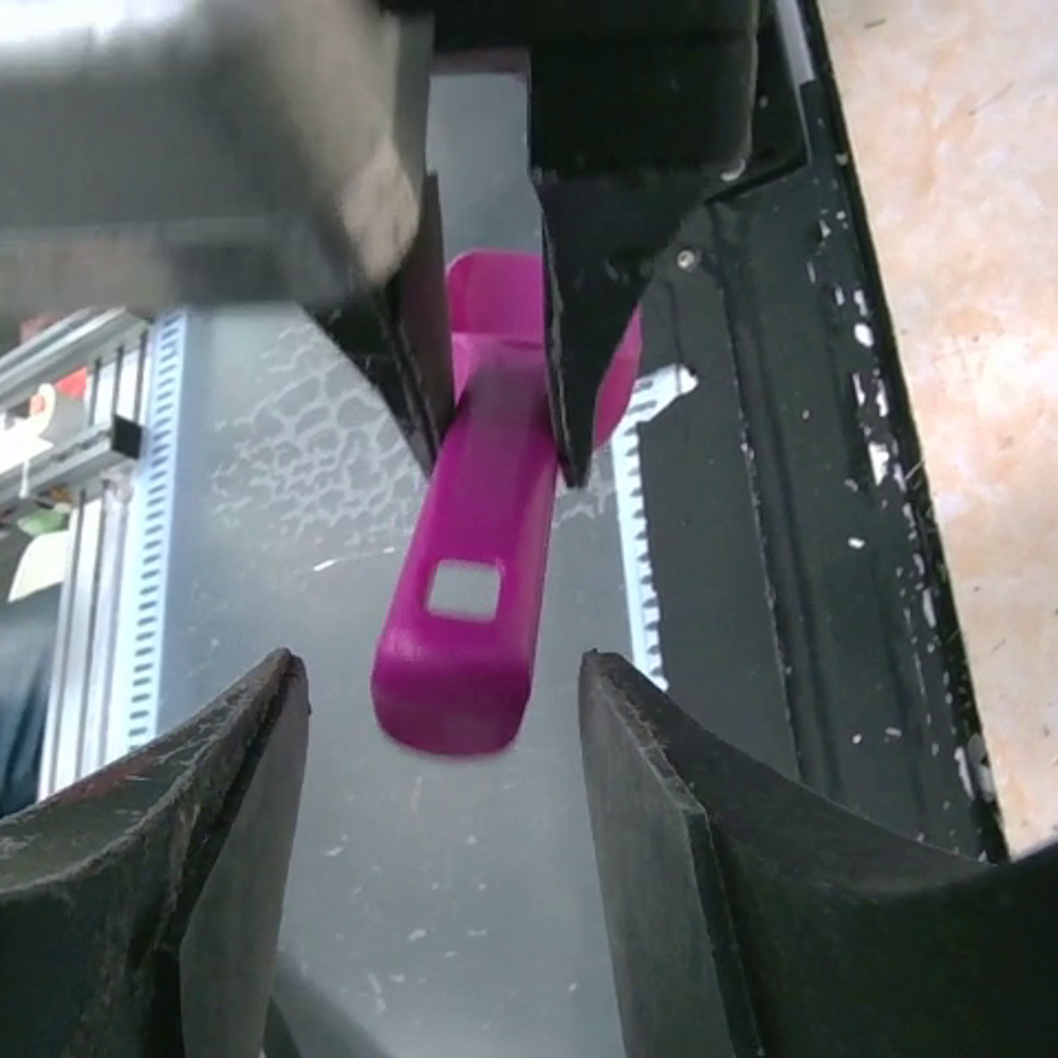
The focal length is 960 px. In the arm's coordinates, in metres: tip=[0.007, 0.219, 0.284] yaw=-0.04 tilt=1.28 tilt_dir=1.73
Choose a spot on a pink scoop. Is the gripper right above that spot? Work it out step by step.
Pink scoop: pixel (450, 673)
Going straight down, the gripper lands at: (449, 666)
Offset right in the image ≈ 0.009 m
Offset up in the image ≈ -0.005 m
Image right, in the arm's axes = (cos(yaw), sin(yaw)) = (cos(-0.04), sin(-0.04)) = (0.999, -0.040)
Image up, in the arm's axes = (-sin(yaw), cos(yaw)) = (0.040, 0.999)
Move = offset right × image right + offset up × image up = 0.009 × (0.999, -0.040) + (-0.005) × (0.040, 0.999) = (0.009, -0.005) m
Target = tip + move = (0.007, 0.219) + (0.009, -0.005) = (0.016, 0.214) m
Distance to move = √(0.009² + (-0.005)²) = 0.010 m
Lined up (within 0.02 m)? 0.010 < 0.02, so yes
